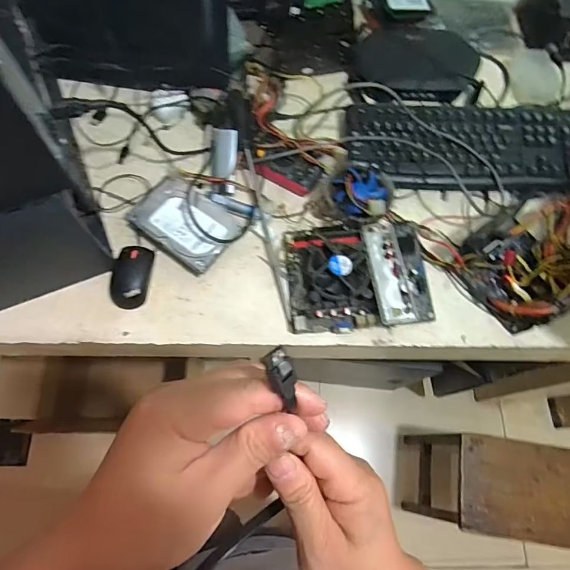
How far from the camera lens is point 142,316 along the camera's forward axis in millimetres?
624

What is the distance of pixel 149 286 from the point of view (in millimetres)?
638

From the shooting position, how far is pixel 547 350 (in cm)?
63.2

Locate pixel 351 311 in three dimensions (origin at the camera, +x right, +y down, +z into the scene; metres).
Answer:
(0.098, 0.040, 0.622)

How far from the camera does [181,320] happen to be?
2.038 ft

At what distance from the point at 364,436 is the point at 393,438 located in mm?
101

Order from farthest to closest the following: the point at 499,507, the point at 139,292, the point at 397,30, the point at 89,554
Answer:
1. the point at 499,507
2. the point at 397,30
3. the point at 139,292
4. the point at 89,554

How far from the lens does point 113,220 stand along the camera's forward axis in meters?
0.654

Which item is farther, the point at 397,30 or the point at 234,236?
the point at 397,30

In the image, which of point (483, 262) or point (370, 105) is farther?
point (370, 105)

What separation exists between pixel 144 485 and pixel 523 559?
4.831ft

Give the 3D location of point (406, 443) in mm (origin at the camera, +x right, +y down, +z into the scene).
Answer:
(375, 491, 1305)

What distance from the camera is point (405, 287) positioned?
610 millimetres

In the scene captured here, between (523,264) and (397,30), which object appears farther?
(397,30)

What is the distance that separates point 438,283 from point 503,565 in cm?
109.7

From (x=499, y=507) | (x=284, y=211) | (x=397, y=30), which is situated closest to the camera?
(x=284, y=211)

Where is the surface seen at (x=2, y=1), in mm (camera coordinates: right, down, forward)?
(-330, -330, 490)

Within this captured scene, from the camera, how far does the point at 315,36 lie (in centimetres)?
69.3

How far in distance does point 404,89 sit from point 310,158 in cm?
21.4

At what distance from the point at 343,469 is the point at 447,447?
3.426ft

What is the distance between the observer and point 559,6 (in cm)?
71.5

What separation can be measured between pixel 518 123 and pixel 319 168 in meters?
0.334

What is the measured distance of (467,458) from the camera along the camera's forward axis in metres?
0.951
